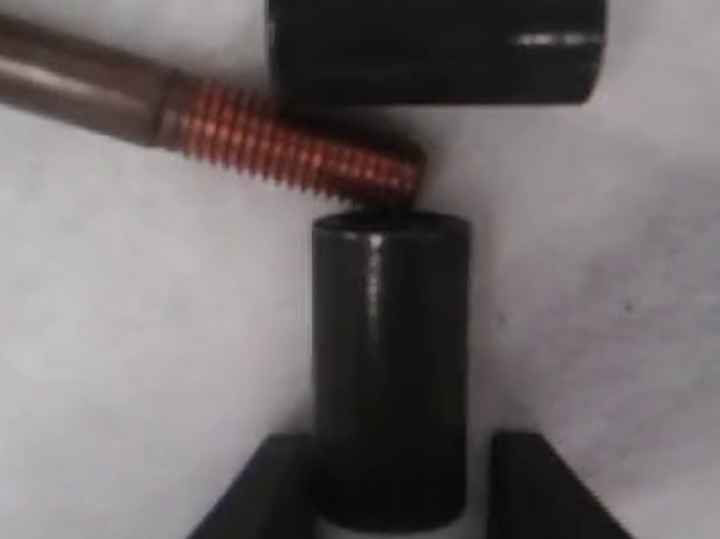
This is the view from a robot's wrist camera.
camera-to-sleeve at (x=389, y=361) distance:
10 centimeters
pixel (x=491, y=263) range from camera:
11 centimeters
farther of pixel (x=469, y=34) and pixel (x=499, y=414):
pixel (x=499, y=414)
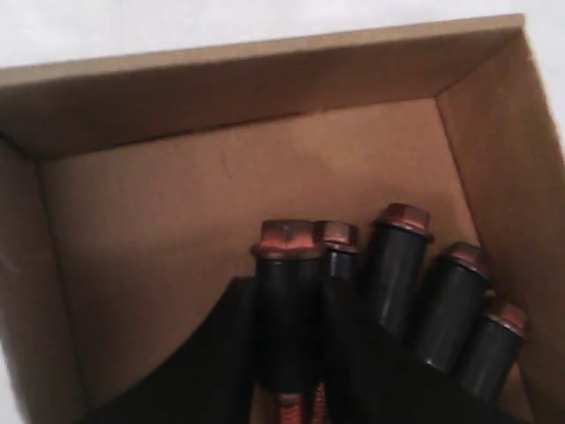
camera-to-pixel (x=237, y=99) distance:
13 centimeters
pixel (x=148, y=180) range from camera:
14 centimeters
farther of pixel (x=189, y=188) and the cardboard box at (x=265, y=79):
pixel (x=189, y=188)
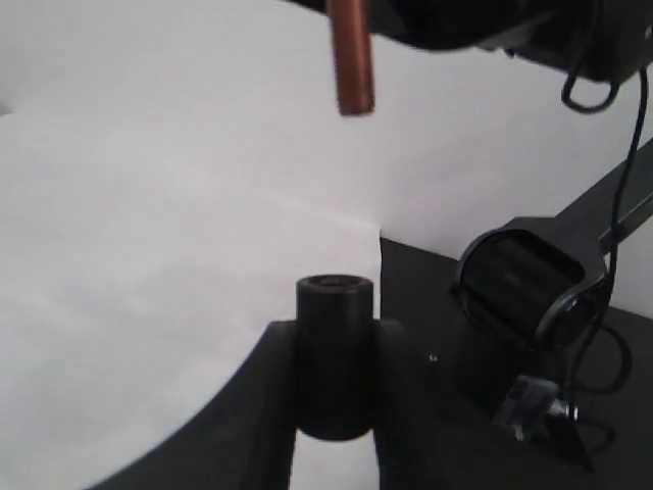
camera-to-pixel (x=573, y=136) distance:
67 centimeters
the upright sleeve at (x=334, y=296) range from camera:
11 centimeters
